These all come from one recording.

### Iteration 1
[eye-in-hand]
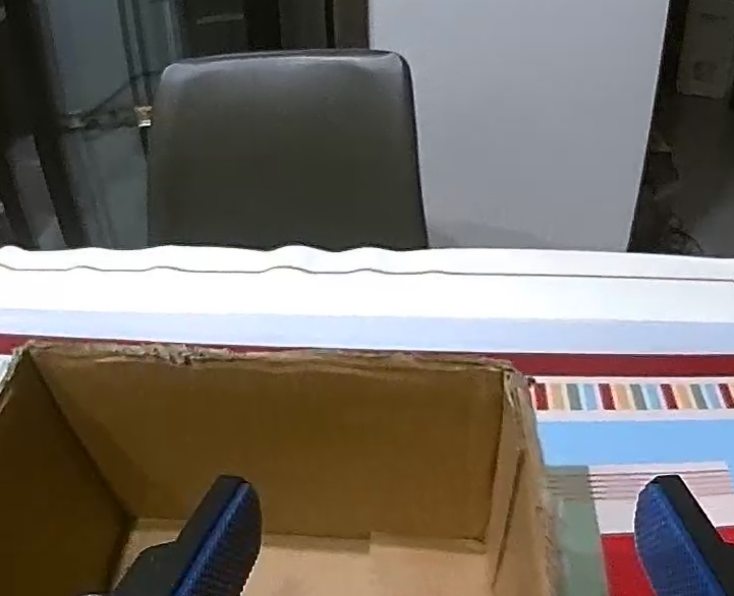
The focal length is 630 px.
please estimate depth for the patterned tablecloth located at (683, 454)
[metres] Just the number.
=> 0.375

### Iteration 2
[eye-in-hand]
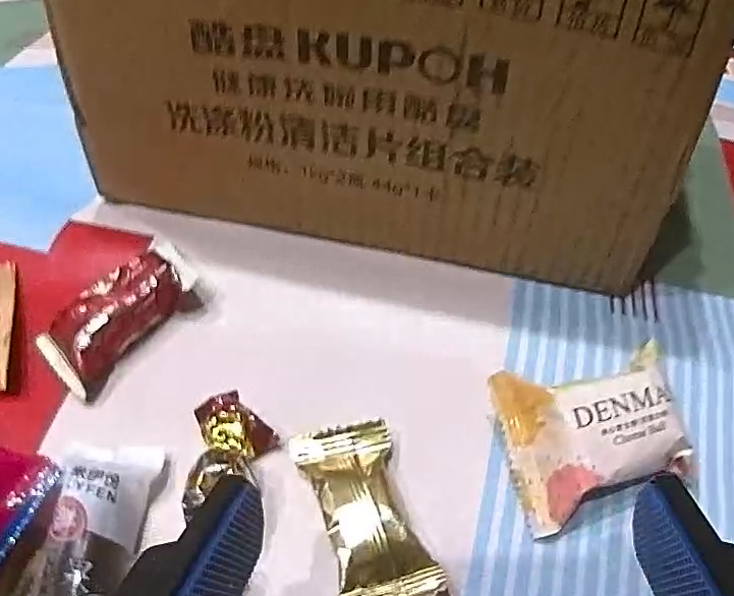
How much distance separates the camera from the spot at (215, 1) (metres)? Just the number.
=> 0.175
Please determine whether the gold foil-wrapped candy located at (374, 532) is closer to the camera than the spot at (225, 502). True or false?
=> False
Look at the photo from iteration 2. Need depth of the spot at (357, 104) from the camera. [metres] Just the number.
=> 0.192
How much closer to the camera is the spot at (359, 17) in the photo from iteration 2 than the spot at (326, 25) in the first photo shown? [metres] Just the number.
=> 1.083
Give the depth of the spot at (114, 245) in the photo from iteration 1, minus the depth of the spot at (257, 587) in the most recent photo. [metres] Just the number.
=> 1.576
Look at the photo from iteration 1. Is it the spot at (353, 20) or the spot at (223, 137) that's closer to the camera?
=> spot at (223, 137)
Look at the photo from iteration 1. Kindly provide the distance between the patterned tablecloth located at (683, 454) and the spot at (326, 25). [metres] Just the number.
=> 1.154
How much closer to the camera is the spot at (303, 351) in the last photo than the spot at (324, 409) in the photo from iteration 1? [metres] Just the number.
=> 0.056
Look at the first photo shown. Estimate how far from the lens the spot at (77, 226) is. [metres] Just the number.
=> 1.661
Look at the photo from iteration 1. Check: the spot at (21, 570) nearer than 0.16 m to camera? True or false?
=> False
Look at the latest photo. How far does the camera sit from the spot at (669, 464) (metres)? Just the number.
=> 0.169
